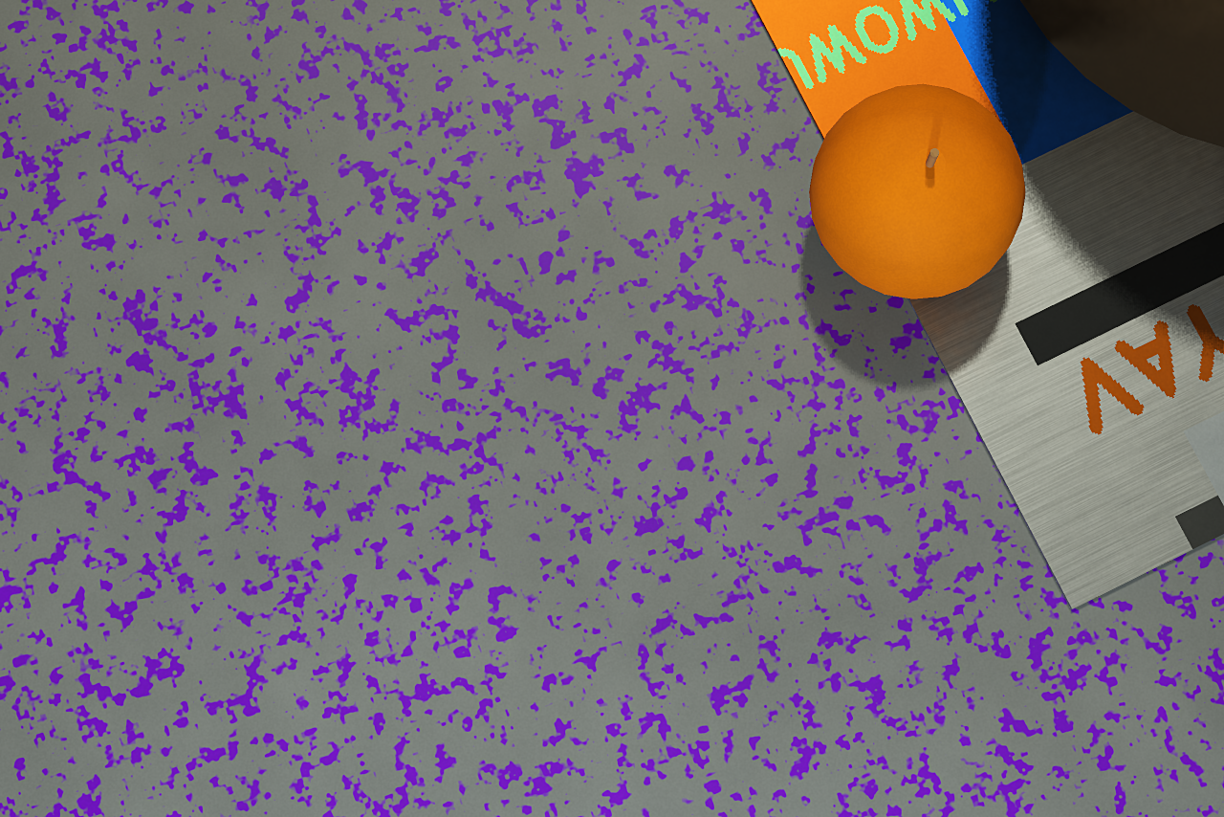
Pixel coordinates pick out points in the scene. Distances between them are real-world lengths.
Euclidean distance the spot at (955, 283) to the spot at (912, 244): 2 centimeters.
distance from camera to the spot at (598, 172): 70 centimeters.
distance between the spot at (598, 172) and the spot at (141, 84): 14 centimeters.
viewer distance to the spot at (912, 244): 65 centimeters.
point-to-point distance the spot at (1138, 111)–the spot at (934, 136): 9 centimeters.
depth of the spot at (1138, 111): 70 centimeters.
